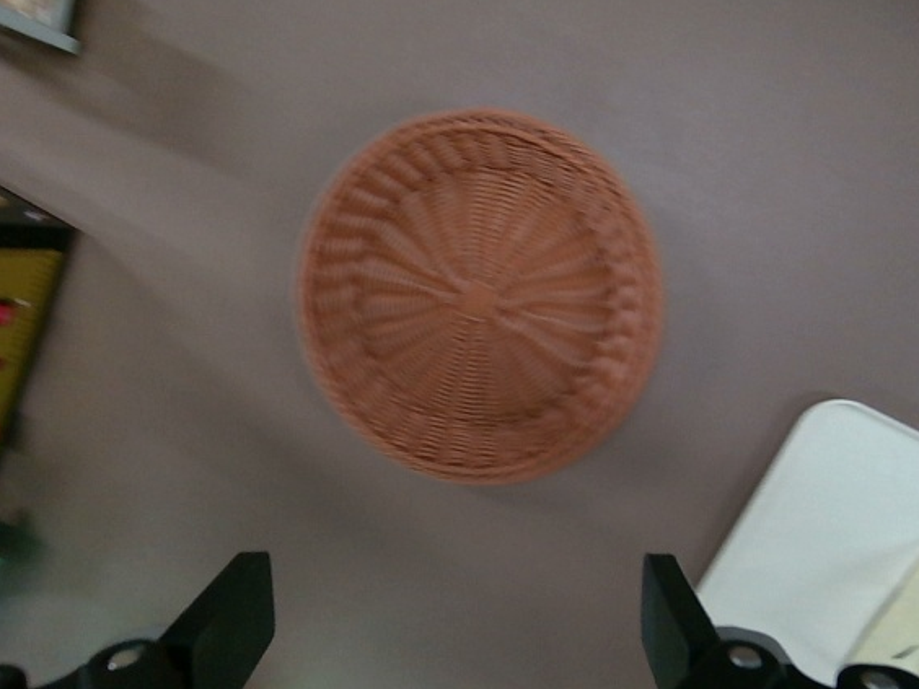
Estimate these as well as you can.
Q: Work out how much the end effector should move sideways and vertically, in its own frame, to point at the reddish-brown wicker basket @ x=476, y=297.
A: left: 1.3 cm; up: 4.2 cm
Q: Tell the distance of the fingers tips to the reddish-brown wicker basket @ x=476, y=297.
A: 38.5 cm
